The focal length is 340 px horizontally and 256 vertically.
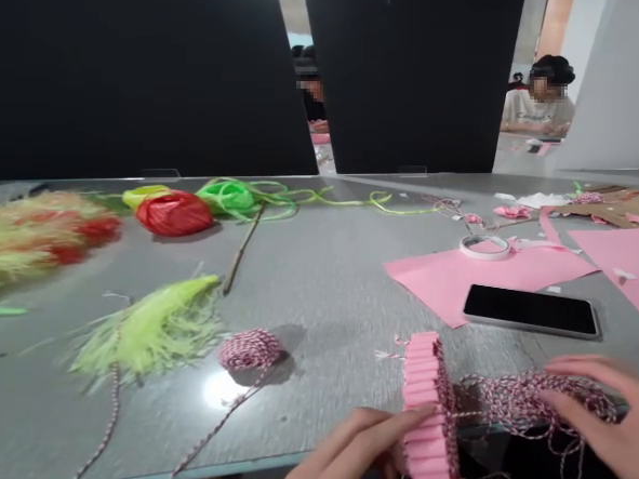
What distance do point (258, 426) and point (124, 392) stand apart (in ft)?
0.499

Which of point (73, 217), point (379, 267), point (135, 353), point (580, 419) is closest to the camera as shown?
point (580, 419)

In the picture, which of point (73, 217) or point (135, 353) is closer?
point (135, 353)

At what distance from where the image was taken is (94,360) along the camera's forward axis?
1.547 feet

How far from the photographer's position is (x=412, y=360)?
26.1cm

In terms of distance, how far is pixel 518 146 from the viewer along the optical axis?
134.0 cm

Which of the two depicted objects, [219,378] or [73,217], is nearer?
[219,378]

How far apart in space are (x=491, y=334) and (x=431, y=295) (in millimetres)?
111

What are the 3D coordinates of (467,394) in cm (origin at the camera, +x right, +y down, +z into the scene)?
(13.8, 20.1, 30.0)

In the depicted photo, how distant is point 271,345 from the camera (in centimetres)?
38.9

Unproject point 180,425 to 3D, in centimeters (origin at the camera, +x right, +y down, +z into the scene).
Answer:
(-11.2, 21.7, 36.2)

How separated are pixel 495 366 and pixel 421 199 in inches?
22.99

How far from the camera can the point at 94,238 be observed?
0.768 m

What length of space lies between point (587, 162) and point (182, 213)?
121.5 centimetres

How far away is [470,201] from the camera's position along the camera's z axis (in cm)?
76.3

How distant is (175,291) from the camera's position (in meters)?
0.539

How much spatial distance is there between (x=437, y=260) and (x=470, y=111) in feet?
2.025

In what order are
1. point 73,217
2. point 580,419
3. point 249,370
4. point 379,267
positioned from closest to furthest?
point 580,419, point 249,370, point 379,267, point 73,217

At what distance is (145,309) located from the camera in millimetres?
518

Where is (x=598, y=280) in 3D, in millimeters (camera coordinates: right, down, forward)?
(417, 85, 413)

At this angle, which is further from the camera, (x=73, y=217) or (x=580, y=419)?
(x=73, y=217)

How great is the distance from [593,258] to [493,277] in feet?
0.667

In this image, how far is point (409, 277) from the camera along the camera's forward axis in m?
0.503
